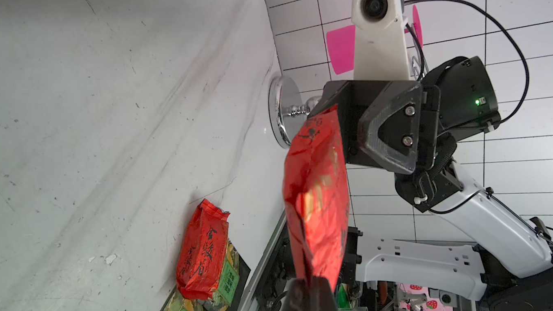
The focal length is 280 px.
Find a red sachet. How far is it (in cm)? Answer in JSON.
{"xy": [198, 271], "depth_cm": 29.2}
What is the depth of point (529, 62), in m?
0.549
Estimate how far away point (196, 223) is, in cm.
31.2
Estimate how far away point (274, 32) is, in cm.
64.7
